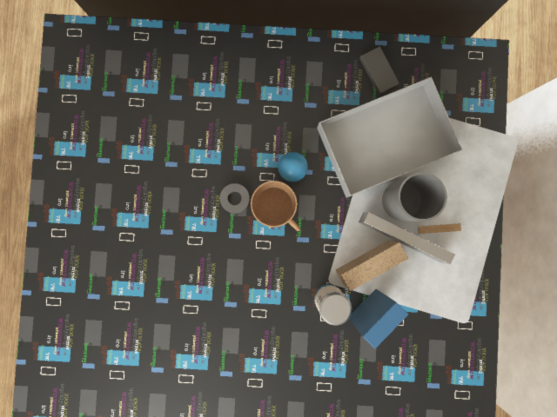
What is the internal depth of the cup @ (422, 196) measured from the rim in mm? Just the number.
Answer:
135
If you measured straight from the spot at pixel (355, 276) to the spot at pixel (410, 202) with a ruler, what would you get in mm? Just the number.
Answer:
234
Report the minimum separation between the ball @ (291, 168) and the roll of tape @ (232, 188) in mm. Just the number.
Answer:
84
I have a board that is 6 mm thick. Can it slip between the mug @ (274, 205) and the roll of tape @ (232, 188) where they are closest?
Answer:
Yes.
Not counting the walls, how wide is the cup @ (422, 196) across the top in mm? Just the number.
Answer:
90
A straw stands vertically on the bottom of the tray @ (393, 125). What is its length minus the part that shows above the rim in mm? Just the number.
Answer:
51
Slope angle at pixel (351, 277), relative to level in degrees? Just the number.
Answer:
0
